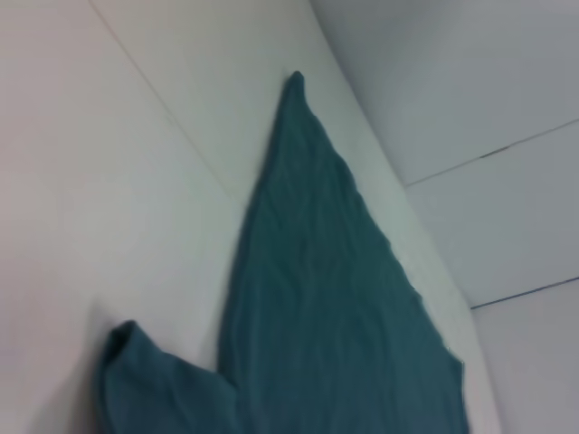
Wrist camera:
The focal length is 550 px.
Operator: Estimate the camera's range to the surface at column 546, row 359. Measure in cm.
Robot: 106.3 cm
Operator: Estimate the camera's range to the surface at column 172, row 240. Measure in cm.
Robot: 29.9 cm
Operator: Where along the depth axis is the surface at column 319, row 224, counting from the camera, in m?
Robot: 0.514 m
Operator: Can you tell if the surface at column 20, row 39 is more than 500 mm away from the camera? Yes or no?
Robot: no
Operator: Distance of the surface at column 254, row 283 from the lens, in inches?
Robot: 14.0 in
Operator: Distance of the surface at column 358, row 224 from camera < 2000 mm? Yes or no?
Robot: yes
